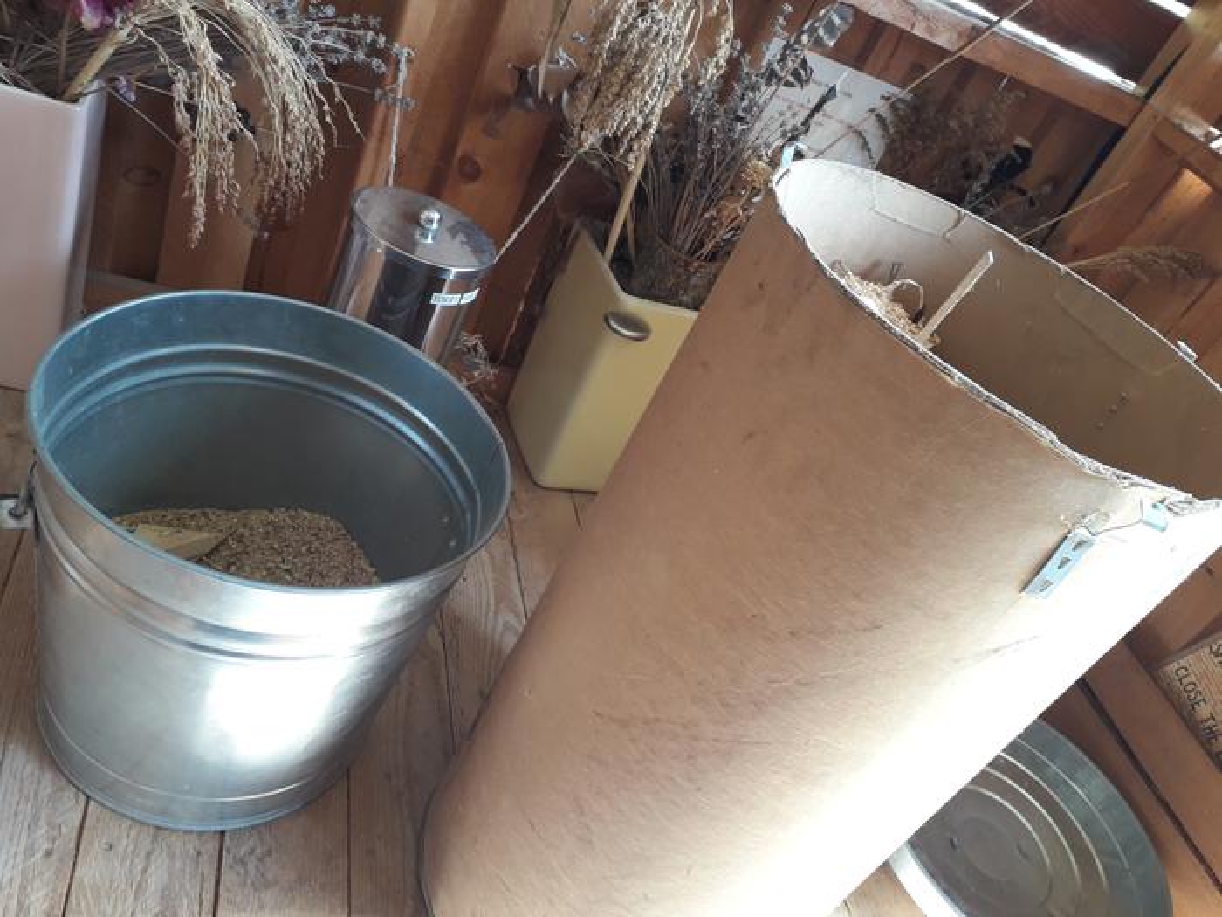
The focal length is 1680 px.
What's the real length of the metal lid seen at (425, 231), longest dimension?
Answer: 0.14 m.
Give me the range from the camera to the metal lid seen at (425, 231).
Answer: 1.54 m.
